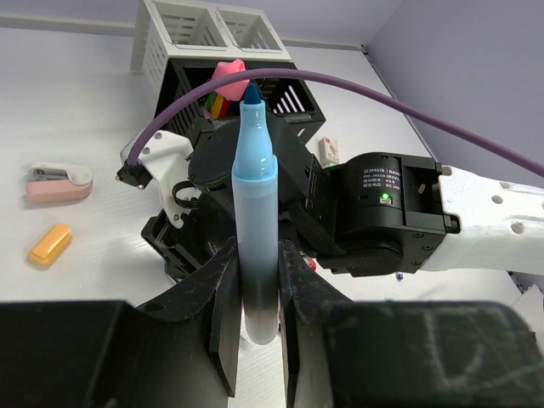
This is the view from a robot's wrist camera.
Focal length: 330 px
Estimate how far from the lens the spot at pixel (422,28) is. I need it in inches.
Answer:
31.7
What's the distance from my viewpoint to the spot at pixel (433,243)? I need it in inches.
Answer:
8.2
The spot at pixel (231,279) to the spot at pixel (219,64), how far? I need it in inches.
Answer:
13.7
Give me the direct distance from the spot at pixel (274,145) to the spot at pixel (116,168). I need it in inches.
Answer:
12.0
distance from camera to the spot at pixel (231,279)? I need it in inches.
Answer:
3.9
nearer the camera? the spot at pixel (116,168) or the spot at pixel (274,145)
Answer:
spot at pixel (274,145)
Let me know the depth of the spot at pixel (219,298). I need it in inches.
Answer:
3.2
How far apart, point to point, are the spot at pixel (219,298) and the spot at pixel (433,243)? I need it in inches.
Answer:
6.7
